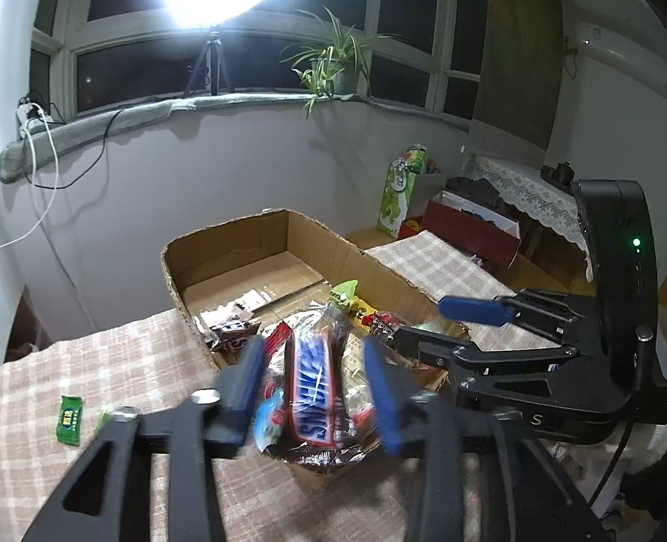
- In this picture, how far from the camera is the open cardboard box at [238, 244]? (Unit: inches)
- 12.4 in
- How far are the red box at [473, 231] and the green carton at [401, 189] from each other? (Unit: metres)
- 0.260 m
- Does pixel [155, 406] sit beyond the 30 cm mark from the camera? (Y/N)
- N
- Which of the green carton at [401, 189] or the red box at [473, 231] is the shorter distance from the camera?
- The red box
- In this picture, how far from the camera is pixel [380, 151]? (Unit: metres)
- 0.812 m
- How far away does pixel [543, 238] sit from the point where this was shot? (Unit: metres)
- 1.178 m
